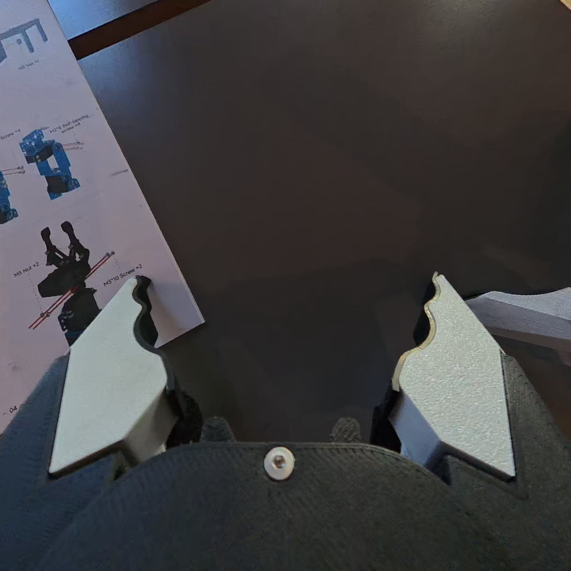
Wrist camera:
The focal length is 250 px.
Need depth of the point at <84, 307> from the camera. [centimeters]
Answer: 14.0 cm.
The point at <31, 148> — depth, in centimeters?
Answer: 16.2 cm.
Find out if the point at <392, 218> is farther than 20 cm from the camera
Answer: No.
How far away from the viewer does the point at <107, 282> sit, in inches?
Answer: 5.6 in.
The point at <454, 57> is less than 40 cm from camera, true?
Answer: Yes.
